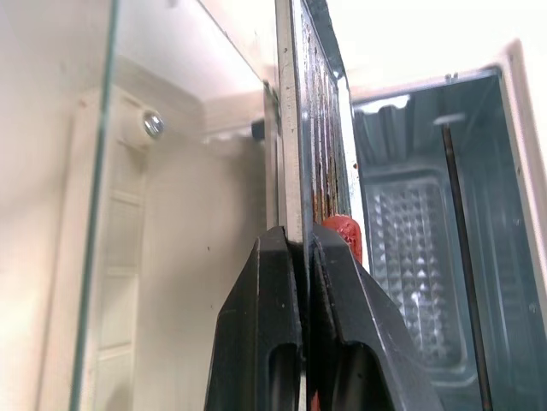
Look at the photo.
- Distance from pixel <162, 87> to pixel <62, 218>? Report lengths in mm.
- around 119 millimeters
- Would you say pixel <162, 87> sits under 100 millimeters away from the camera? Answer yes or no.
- no
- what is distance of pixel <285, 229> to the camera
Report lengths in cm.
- around 7.8 centimeters
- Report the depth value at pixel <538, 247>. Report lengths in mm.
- around 188 millimeters
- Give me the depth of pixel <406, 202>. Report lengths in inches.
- around 14.8 inches
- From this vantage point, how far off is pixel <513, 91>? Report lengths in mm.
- around 195 millimeters
